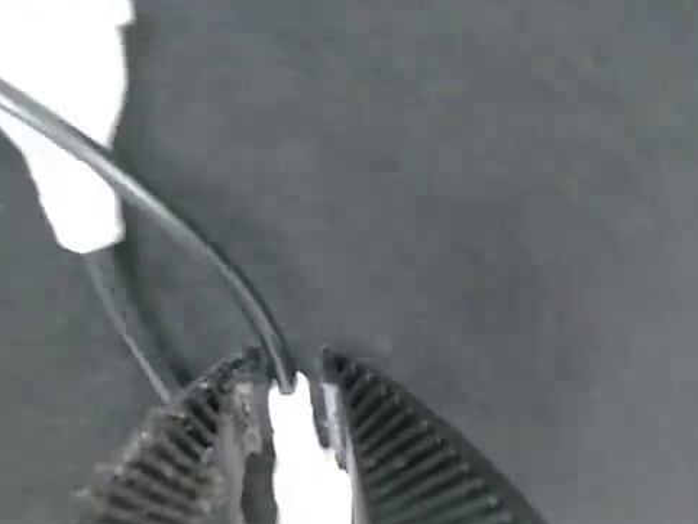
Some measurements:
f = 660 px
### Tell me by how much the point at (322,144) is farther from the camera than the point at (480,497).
Roughly 3 cm

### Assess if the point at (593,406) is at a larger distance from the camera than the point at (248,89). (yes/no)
Yes

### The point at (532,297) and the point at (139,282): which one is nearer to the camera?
The point at (139,282)

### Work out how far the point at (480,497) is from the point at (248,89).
Roughly 8 cm

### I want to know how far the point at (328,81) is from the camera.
Roughly 12 cm

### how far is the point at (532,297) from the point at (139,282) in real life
Roughly 8 cm

